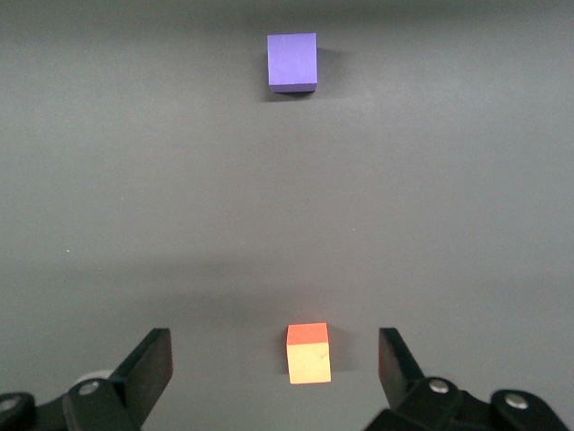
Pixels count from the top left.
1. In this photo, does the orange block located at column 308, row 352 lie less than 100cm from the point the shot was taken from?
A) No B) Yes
B
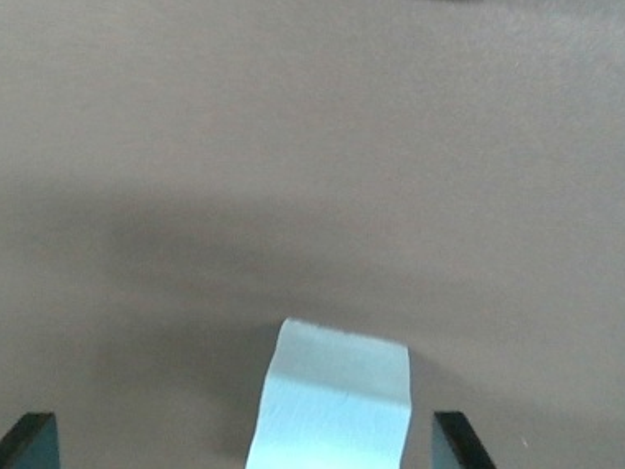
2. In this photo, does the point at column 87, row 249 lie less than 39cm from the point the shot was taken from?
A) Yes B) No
A
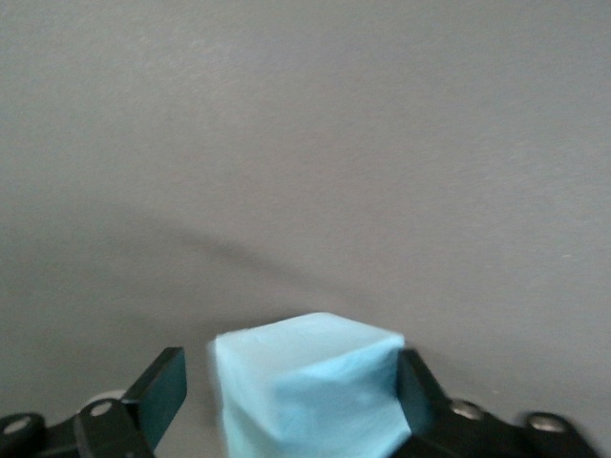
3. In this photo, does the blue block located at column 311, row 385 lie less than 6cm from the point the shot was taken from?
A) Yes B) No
B
